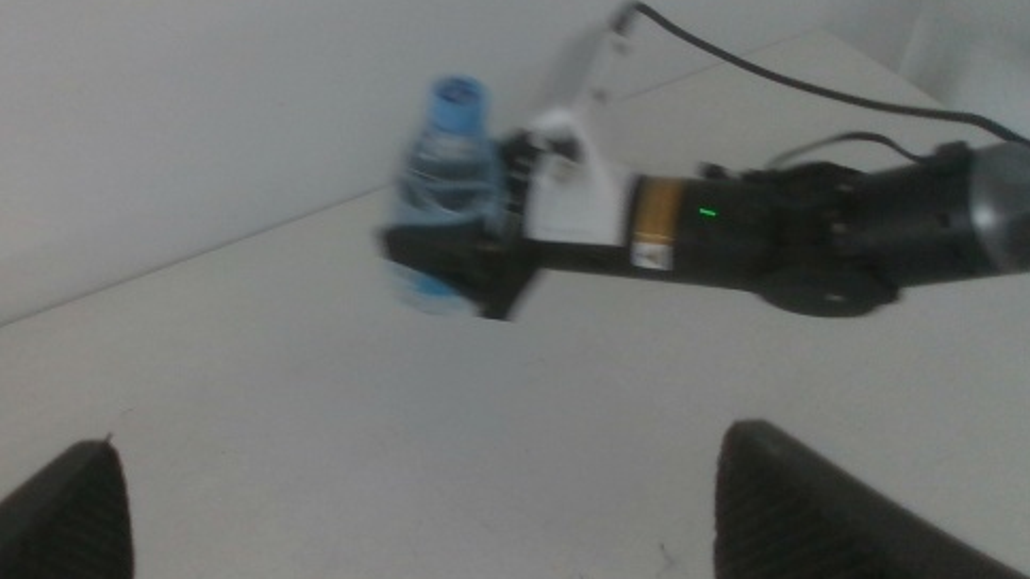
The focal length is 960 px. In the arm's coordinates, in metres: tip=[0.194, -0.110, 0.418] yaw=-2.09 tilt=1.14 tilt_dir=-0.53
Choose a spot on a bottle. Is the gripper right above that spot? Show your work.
Bottle: at (450, 190)
Where the gripper would land: below the image
Error right in the image ≈ 0.029 m
Error up in the image ≈ 0.310 m
Image right, in the arm's axes = (cos(yaw), sin(yaw)) = (cos(-2.09), sin(-2.09)) = (-0.496, -0.868)
Image up, in the arm's axes = (-sin(yaw), cos(yaw)) = (0.868, -0.496)
Move = error right × image right + error up × image up = 0.029 × (-0.496, -0.868) + 0.310 × (0.868, -0.496) = (0.255, -0.179) m
Goal = tip + move = (0.194, -0.110) + (0.255, -0.179) = (0.449, -0.289) m
Distance to move = √(0.255² + (-0.179)²) = 0.312 m
Lined up (within 0.02 m)? 0.312 ≥ 0.02, so no
